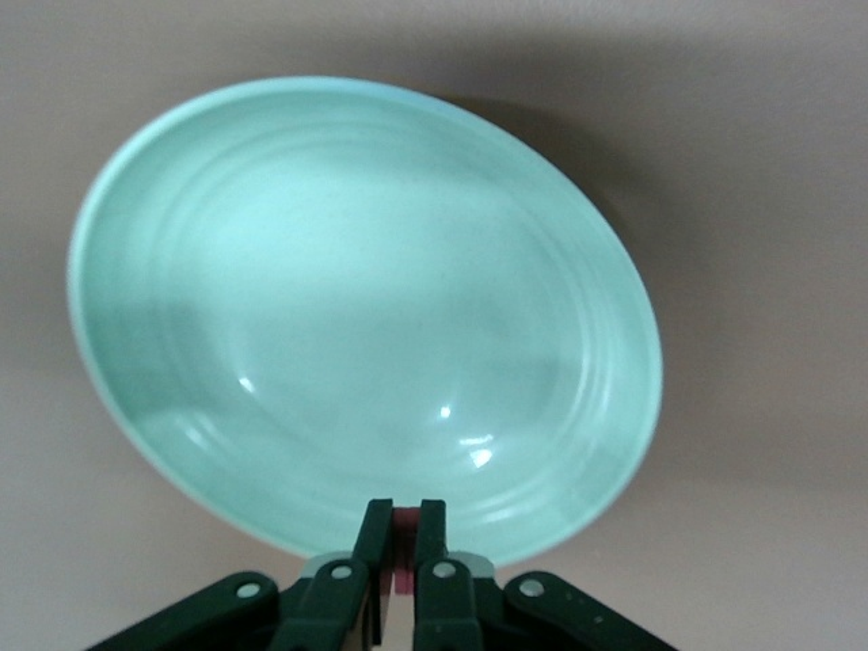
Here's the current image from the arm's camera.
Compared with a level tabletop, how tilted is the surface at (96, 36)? 0 deg
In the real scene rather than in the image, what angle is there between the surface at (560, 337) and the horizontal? 14 deg
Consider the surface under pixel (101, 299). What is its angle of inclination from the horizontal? 52 deg
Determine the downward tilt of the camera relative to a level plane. 58 deg
